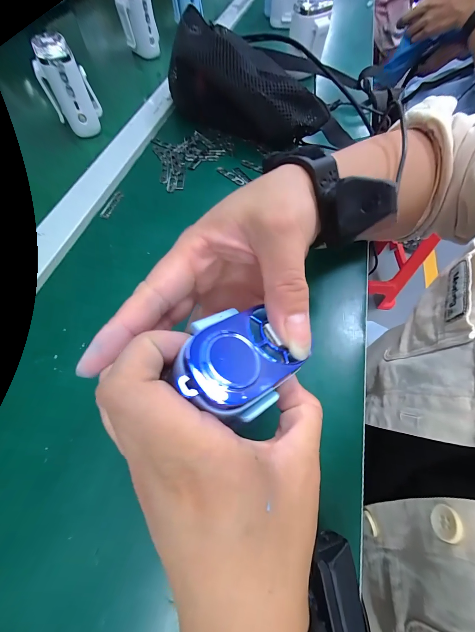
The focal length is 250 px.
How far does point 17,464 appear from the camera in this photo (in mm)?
404

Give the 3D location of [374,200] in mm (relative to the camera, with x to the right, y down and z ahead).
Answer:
(72, -60, 131)

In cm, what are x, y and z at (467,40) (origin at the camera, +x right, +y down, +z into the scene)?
(45.5, -54.8, 49.6)

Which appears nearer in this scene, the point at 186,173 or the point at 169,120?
the point at 186,173

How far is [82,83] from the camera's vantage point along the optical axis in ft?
1.026

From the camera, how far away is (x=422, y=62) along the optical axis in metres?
1.044

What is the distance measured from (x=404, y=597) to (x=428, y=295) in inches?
7.92

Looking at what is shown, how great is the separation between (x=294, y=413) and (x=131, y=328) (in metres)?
0.086

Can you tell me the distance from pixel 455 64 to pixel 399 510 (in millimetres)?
946

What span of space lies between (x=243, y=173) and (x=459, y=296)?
0.264 m

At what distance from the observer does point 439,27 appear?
51.6 centimetres

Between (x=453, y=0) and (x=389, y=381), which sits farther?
(x=453, y=0)

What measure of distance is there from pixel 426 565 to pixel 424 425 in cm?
6.8

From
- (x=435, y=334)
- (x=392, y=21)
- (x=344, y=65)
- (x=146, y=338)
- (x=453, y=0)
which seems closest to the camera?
(x=146, y=338)

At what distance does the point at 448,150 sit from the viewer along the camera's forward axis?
0.212 metres

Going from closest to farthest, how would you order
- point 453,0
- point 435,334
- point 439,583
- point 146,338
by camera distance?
point 146,338
point 439,583
point 435,334
point 453,0

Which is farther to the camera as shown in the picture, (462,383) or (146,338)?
(462,383)

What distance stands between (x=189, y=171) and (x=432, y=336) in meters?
0.312

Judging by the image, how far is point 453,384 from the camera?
5.67 inches

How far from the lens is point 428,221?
248 mm

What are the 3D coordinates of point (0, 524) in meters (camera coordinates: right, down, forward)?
(-0.329, 0.290, 0.348)

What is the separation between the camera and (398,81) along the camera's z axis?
1.096 meters

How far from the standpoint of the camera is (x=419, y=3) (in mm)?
520
